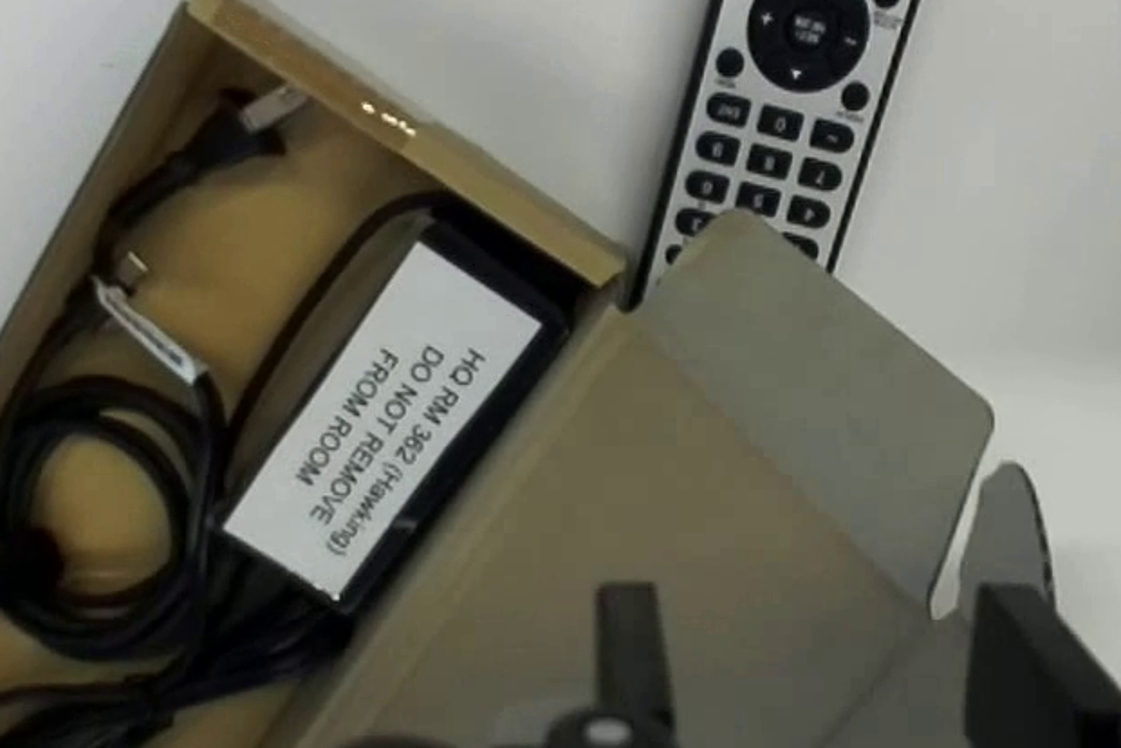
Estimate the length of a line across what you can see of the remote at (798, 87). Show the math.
Actual size ≈ 4.8 cm
Edge pixels: (696, 59), (883, 110)
Size in pixels = √((883 - 696)² + (110 - 59)²) = 194 px
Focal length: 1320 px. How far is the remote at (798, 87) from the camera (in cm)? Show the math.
Distance = focal length × actual size / size in pixels = 1320 × 4.8 / 194 = 32.7 cm
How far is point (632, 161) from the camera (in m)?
0.35
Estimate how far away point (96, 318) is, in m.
0.36
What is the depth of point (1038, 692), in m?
0.14
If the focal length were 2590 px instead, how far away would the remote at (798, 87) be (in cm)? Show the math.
Distance = focal length × actual size / size in pixels = 2590 × 4.8 / 194 = 64.1 cm
